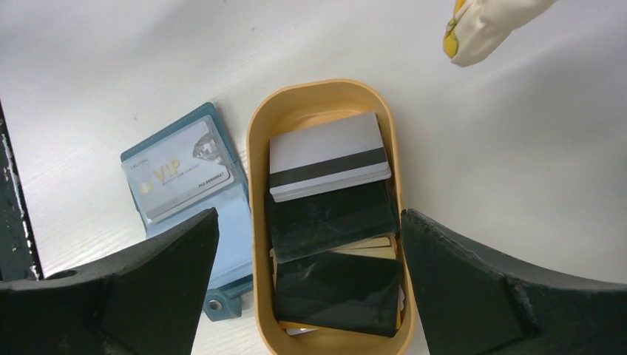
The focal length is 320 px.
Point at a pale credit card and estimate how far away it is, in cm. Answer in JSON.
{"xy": [177, 171], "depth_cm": 27.2}
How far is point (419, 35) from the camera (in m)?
0.253
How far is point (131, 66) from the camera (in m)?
0.310
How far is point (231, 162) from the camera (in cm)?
26.5
